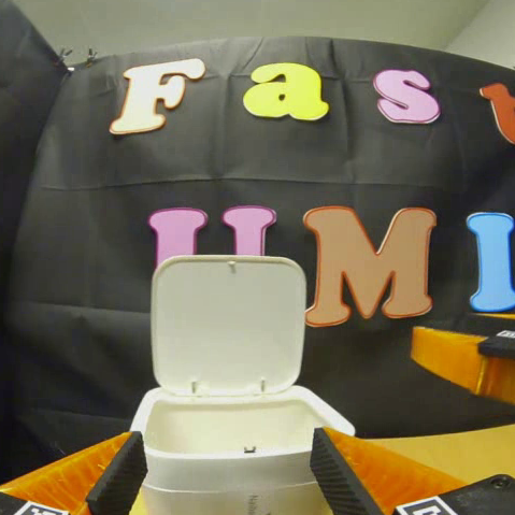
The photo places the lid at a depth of sixteen inches.
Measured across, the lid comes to eight inches.
